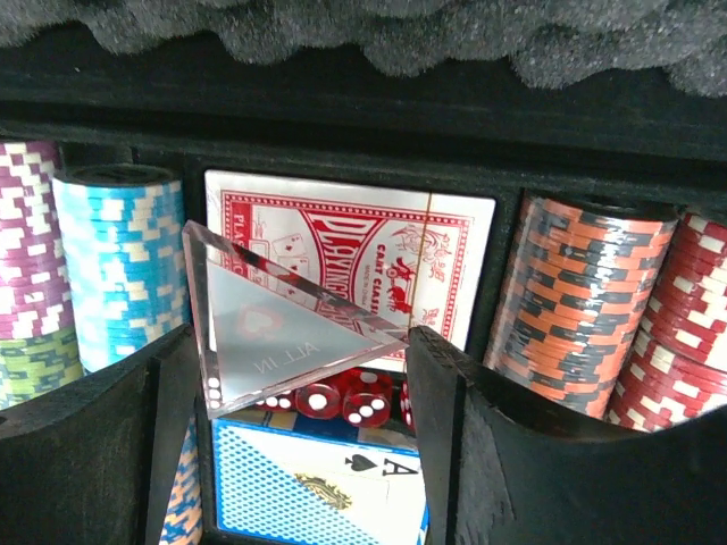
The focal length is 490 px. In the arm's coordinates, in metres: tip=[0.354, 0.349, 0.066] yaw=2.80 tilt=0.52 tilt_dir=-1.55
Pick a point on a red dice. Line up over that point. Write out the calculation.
Red dice: at (367, 400)
Going straight down, the gripper lands at: (301, 335)
Gap right in the image ≈ 0.019 m
Gap up in the image ≈ -0.036 m
Image right, in the arm's axes = (cos(yaw), sin(yaw)) = (cos(2.80), sin(2.80)) = (-0.942, 0.335)
Image up, in the arm's axes = (-sin(yaw), cos(yaw)) = (-0.335, -0.942)
Move = gap right * image right + gap up * image up = 0.019 * (-0.942, 0.335) + (-0.036) * (-0.335, -0.942) = (-0.006, 0.040) m
New position = tip + move = (0.354, 0.349) + (-0.006, 0.040) = (0.348, 0.389) m
Distance to move = sqrt((-0.006)^2 + 0.040^2) = 0.040 m
Already lined up (within 0.02 m)? 0.040 >= 0.02, so no
